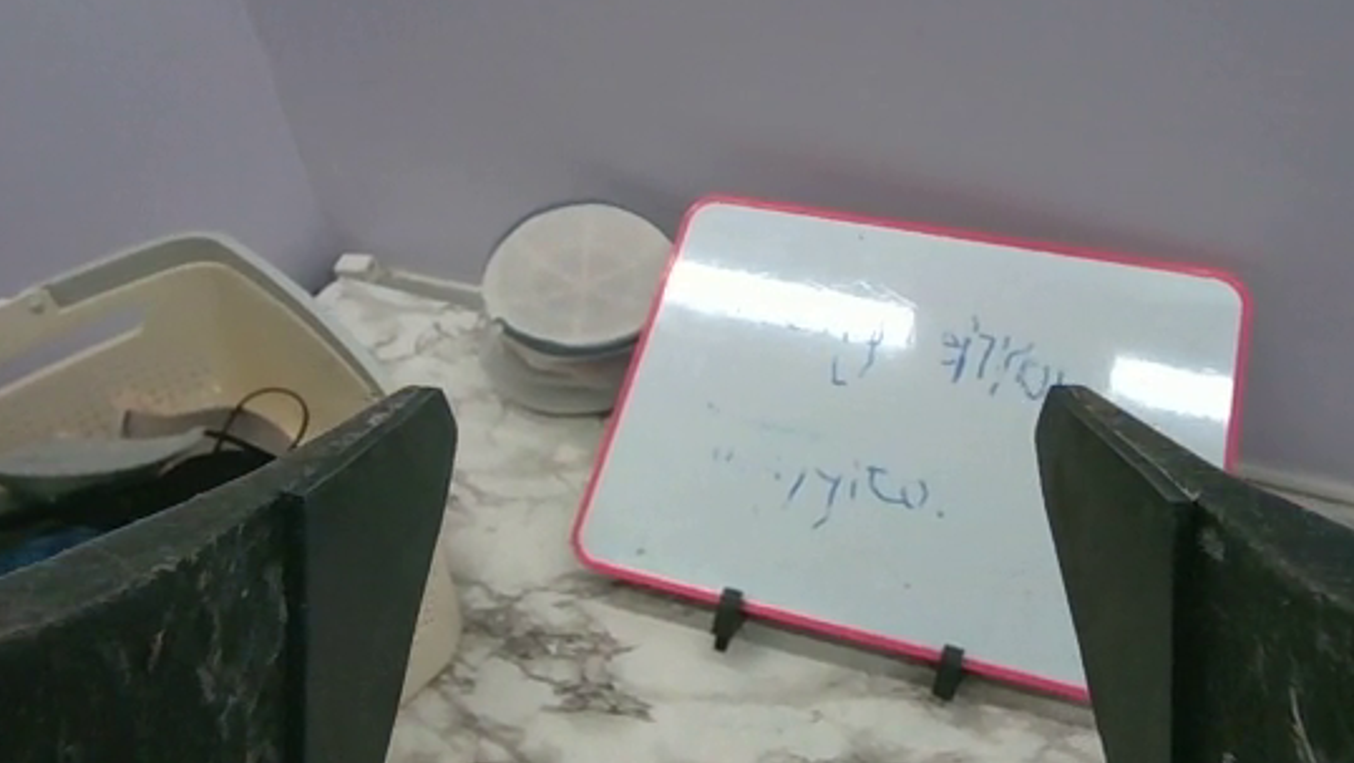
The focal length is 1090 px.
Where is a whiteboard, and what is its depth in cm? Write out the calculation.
Position in the image: (814, 482)
Opposite edges: (865, 642), (967, 234)
Apparent size = √((967 − 865)² + (642 − 234)²) = 421 px
True size ≈ 29.5 cm
Depth = focal length × true size ÷ apparent size = 1090 × 29.5 ÷ 421 = 76.4 cm
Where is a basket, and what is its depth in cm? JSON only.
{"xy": [177, 326], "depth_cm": 84.3}
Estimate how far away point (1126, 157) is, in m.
0.75
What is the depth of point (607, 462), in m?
0.78
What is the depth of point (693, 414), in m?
0.78
